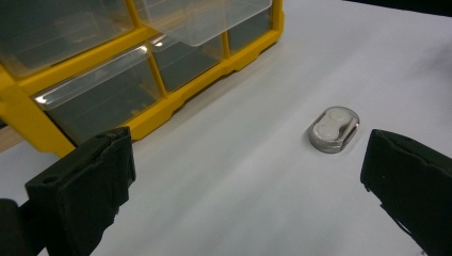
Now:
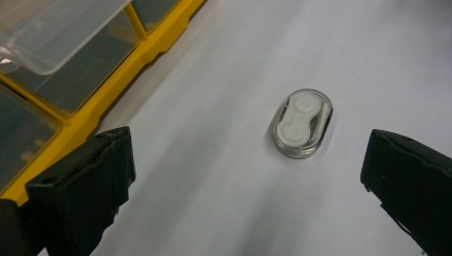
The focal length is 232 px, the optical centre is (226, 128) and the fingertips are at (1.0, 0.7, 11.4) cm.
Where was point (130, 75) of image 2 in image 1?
[211, 79]
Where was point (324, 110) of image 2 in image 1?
[352, 122]
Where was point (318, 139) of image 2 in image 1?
[344, 139]
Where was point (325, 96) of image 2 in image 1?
[355, 114]
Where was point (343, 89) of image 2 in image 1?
[372, 115]
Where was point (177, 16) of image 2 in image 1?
[252, 48]
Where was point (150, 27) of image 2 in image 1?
[233, 51]
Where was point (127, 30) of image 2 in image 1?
[217, 50]
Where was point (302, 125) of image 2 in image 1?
[333, 128]
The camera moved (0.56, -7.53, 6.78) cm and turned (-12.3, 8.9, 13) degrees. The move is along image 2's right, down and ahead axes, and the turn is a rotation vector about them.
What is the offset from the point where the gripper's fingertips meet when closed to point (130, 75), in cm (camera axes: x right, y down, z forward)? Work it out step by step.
Same point in image 1: (211, 79)
Lens distortion: small
With the camera's turn undone = (211, 79) rotated by (12.3, -8.9, -13) degrees = (154, 31)
Parallax in y = 31 − 75 = -44 px
Pixels from centre = 31 − 128 = -97 px
Depth = (focal length × move down − pixels from centre × move ahead) ÷ parallax = (232 × (-7.53) − (-97) × 6.78) ÷ (-44) = (-1746.96 − (-657.66)) ÷ (-44) = -1089.3 ÷ (-44) = 24.8 cm
Right of the camera = (x − centre x) × depth ÷ focal length = (130 − 226) × 24.8 ÷ 232 = -10.3 cm
Down from the camera = (y − centre y) × depth ÷ focal length = (75 − 128) × 24.8 ÷ 232 = -5.7 cm
From the fingertips = (right, down, depth) − fingertips = (-10.3, -5.7, 24.8) − (1.0, 0.7, 11.4) = (-11.3, -6.4, 13.4) cm
Would the fingertips close on that exact spot? no
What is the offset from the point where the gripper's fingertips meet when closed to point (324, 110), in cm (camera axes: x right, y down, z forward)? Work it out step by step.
Same point in image 1: (352, 122)
Lens distortion: small
With the camera's turn undone = (352, 122) rotated by (12.3, -8.9, -13) degrees = (303, 50)
Parallax in y = 50 − 110 = -60 px
Pixels from centre = 50 − 128 = -78 px
Depth = (focal length × move down − pixels from centre × move ahead) ÷ parallax = (232 × (-7.53) − (-78) × 6.78) ÷ (-60) = (-1746.96 − (-528.84)) ÷ (-60) = -1218.12 ÷ (-60) = 20.3 cm
Right of the camera = (x − centre x) × depth ÷ focal length = (324 − 226) × 20.3 ÷ 232 = 8.6 cm
Down from the camera = (y − centre y) × depth ÷ focal length = (110 − 128) × 20.3 ÷ 232 = -1.6 cm
From the fingertips = (right, down, depth) − fingertips = (8.6, -1.6, 20.3) − (1.0, 0.7, 11.4) = (7.6, -2.3, 8.9) cm
Would the fingertips close on that exact spot? no
